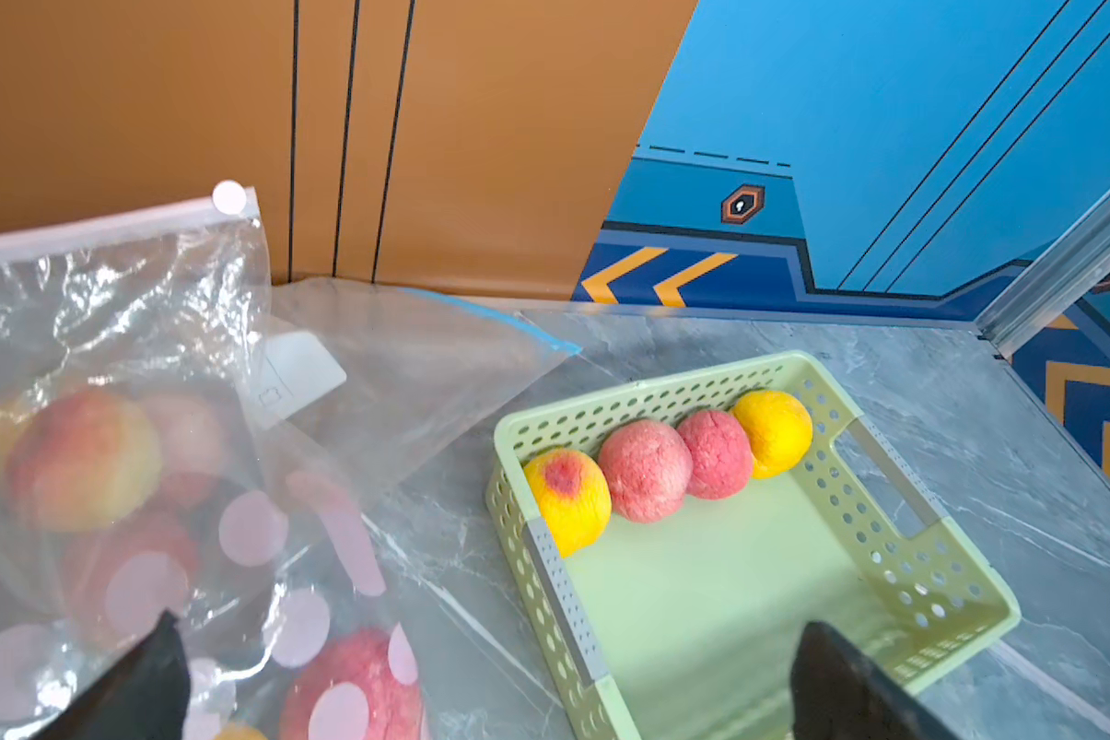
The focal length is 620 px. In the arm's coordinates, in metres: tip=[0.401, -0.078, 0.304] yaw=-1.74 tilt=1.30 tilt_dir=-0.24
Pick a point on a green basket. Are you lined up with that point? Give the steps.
Green basket: pixel (671, 614)
Where the gripper would land if lowered straight down: below the picture
Error right in the picture: about 0.196 m
Error up in the picture: about 0.136 m
Picture right, in the arm's axes = (cos(yaw), sin(yaw)) = (cos(-1.74), sin(-1.74)) = (-0.168, -0.986)
Picture up, in the arm's axes = (-sin(yaw), cos(yaw)) = (0.986, -0.168)
Move = error right * picture right + error up * picture up = 0.196 * (-0.168, -0.986) + 0.136 * (0.986, -0.168) = (0.101, -0.216) m
Target = tip + move = (0.401, -0.078) + (0.101, -0.216) = (0.502, -0.294) m
Distance to move = sqrt(0.101^2 + (-0.216)^2) = 0.238 m
Lined up (within 0.02 m)? 0.238 >= 0.02, so no
